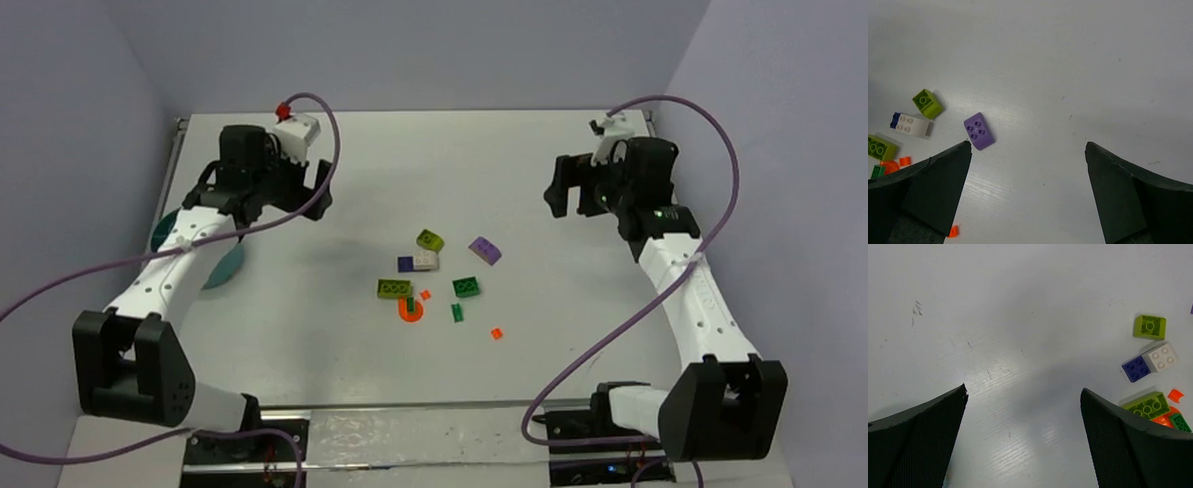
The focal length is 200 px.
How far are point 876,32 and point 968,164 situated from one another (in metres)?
0.469

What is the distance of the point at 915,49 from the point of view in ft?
1.349

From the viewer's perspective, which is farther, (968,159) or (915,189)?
(968,159)

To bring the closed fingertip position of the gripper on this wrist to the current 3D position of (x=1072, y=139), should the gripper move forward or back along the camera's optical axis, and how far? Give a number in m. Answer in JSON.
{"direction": "forward", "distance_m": 0.191}

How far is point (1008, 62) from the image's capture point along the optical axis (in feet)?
1.239

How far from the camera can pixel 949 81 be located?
1.275ft

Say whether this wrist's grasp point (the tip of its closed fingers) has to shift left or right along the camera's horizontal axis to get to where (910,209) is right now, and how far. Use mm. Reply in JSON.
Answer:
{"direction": "left", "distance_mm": 44}

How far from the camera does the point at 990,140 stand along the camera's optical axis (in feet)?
1.148

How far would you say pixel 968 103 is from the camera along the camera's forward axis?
376 millimetres

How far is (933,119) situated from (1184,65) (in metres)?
0.458

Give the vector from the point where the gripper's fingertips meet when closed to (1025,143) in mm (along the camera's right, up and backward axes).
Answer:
(-11, -20, -201)

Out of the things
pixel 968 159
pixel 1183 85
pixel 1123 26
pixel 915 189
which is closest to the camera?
pixel 915 189

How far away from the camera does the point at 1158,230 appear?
0.210ft

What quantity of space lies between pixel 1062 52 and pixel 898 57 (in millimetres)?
342

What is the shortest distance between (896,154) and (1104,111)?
1.301 feet

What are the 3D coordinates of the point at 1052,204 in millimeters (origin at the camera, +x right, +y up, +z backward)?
(30, -138, -328)

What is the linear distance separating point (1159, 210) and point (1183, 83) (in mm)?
351

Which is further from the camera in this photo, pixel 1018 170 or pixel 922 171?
pixel 1018 170

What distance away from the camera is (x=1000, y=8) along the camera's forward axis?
39.8 cm

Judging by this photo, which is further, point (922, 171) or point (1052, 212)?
point (1052, 212)

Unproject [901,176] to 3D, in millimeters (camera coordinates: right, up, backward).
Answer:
(-55, -23, -82)

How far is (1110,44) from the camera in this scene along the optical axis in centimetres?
35.6

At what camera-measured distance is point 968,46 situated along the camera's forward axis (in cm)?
39.5

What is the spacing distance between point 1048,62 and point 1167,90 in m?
0.207

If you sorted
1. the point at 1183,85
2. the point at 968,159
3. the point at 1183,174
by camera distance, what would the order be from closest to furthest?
the point at 968,159
the point at 1183,174
the point at 1183,85

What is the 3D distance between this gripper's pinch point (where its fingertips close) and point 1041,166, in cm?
20.1

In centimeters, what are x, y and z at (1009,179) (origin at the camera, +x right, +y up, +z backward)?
(-4.3, -10.1, -34.4)
